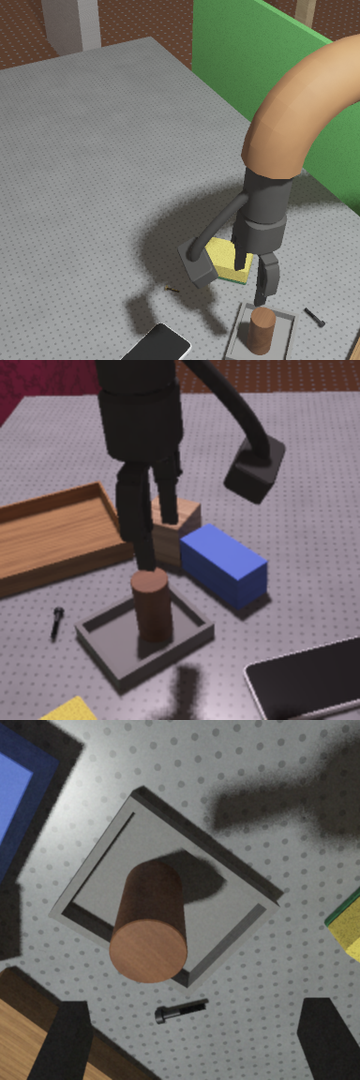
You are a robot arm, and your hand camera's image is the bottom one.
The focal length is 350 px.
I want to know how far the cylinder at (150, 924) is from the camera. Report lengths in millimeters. 162 mm
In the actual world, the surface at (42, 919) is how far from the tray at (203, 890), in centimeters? 11.6 cm
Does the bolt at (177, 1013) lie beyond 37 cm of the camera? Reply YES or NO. NO
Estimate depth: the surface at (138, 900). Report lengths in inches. 7.0 in
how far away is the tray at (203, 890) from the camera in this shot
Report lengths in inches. 9.3 in
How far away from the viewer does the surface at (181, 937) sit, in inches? 6.5 in
